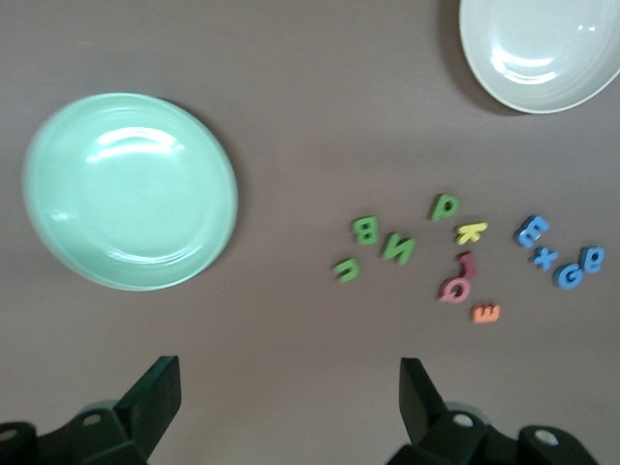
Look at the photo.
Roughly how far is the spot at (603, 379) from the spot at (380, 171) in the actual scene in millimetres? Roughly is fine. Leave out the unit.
459
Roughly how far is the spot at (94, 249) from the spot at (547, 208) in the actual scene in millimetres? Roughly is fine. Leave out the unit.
529
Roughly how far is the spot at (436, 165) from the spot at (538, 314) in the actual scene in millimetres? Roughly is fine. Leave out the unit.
254
